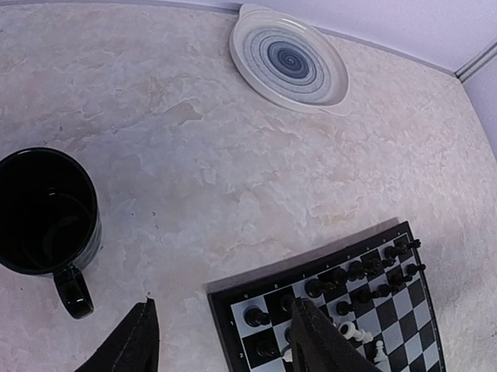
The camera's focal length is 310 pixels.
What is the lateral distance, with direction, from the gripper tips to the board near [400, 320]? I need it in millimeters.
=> 213 mm right to line up with the board near [400, 320].
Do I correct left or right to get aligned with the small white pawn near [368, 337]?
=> Right, judging by the image.
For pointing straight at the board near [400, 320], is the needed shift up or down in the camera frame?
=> Needs to go down.
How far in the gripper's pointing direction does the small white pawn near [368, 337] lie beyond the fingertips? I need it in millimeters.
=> Something like 91 mm.
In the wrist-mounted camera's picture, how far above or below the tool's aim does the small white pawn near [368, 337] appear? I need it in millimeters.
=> 191 mm down relative to the gripper axis.
